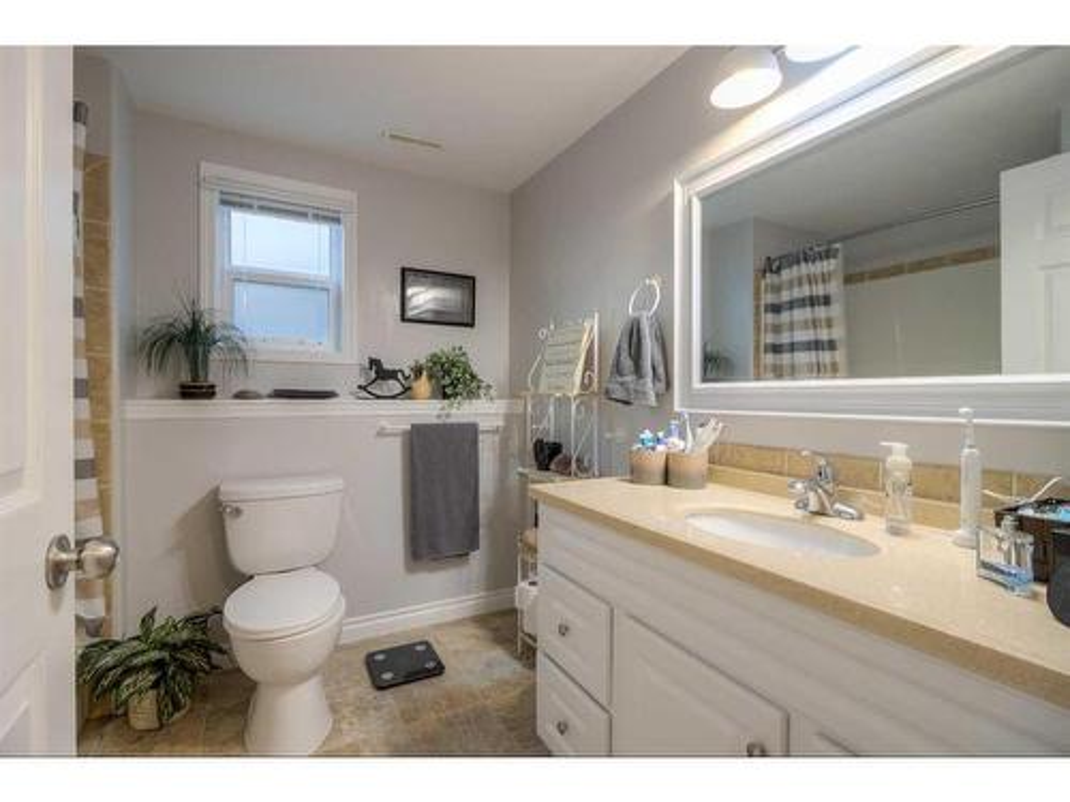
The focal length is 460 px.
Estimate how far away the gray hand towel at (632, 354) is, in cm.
159.1
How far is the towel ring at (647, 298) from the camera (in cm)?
166.4
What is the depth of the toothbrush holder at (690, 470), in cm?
134.3
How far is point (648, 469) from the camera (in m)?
1.40
